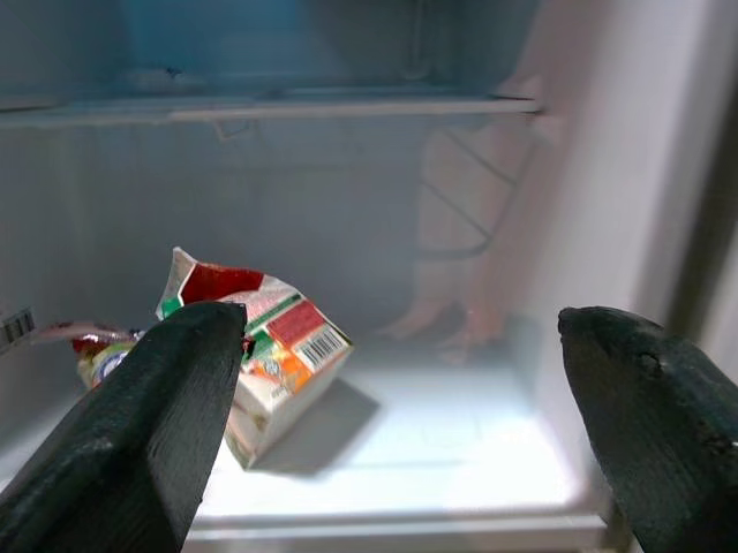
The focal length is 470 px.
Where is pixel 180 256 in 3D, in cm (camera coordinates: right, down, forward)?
(-11.1, -0.8, 27.1)

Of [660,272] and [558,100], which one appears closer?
[660,272]

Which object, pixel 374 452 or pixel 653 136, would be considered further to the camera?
pixel 374 452

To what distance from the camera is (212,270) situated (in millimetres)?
272

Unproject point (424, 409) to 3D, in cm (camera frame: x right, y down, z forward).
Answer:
(3.5, 9.0, 30.3)

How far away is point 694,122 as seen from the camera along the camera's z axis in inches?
6.31

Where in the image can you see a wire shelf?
(278,106)

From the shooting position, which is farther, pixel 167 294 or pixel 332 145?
pixel 332 145

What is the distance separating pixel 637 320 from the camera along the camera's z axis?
8.2cm

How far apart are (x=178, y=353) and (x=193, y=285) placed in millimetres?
209

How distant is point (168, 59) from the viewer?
474 mm

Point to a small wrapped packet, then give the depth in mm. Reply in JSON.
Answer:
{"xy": [87, 347], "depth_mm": 300}

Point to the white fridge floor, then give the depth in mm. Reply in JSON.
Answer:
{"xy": [461, 451], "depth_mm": 271}

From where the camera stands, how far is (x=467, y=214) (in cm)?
38.6

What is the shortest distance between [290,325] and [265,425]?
5.5cm

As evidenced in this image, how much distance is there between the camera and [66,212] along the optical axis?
365mm

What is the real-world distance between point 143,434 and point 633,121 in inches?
7.51

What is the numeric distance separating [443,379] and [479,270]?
104mm

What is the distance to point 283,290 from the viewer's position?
0.28 m

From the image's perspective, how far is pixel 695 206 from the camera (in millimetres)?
166
